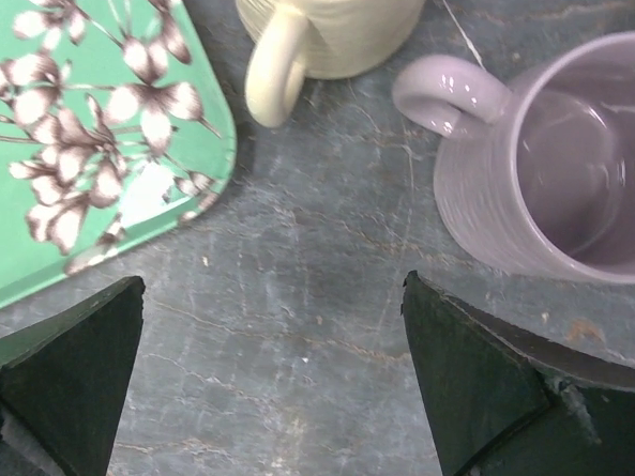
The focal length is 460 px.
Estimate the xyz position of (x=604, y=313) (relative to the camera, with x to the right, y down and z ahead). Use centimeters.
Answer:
(15.5, 4.1, 26.4)

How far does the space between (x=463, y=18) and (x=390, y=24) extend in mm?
73

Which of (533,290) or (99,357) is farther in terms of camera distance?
(533,290)

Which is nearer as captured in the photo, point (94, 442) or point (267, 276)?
point (94, 442)

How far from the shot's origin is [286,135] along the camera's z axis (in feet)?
0.845

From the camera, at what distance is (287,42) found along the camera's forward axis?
182mm

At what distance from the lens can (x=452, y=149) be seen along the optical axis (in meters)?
0.229

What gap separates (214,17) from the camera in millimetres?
254

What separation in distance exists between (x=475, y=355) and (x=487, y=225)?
0.118 m

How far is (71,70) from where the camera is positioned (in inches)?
9.84

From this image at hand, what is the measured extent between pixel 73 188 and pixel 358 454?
0.729 feet

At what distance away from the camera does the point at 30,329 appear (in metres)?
0.094

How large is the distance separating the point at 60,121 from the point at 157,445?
0.197 meters

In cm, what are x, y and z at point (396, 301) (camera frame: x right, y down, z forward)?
(4.3, 3.5, 26.3)

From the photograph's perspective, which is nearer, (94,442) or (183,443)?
(94,442)

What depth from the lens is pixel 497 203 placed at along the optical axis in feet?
0.620

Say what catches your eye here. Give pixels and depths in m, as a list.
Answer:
- lavender mug (596, 157): 0.261 m
- cream mug (329, 25): 0.191 m

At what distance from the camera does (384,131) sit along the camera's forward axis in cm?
25.9
